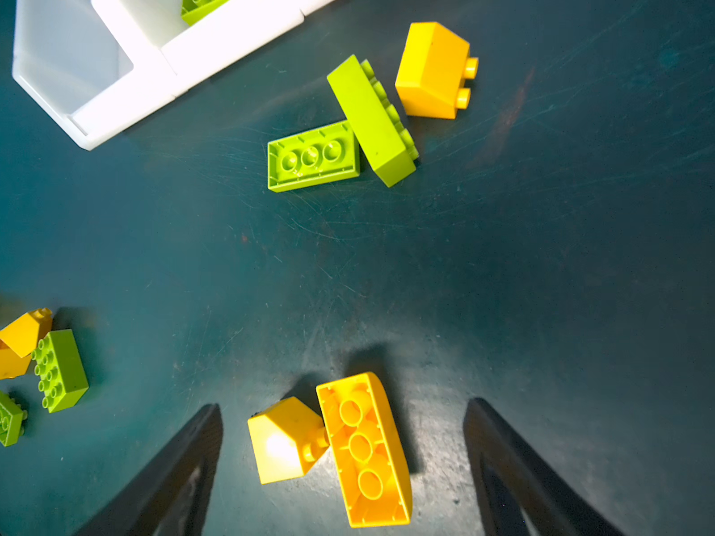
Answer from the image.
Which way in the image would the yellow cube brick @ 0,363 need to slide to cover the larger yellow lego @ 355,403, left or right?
right

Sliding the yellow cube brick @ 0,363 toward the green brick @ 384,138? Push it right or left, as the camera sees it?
right

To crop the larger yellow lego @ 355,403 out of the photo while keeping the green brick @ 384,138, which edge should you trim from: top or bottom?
bottom

